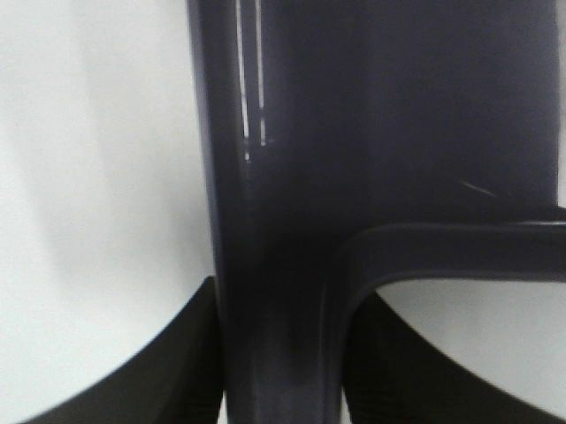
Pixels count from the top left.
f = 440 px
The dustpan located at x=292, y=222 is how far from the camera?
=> 11.0 cm.
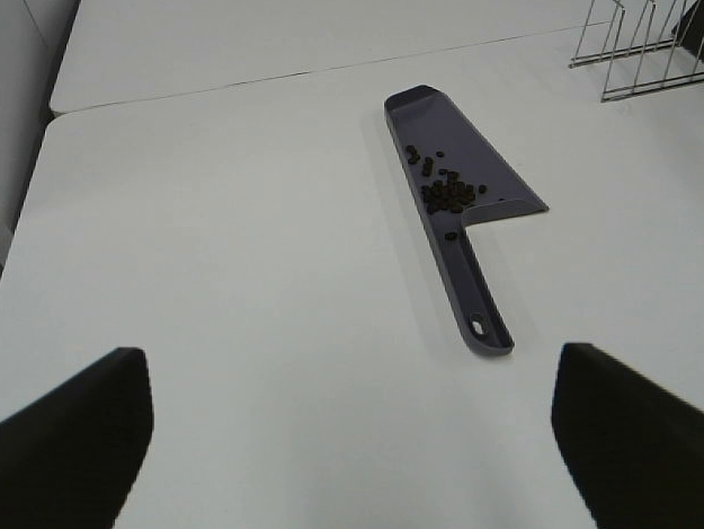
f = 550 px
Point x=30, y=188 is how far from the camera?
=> 57.6 cm.
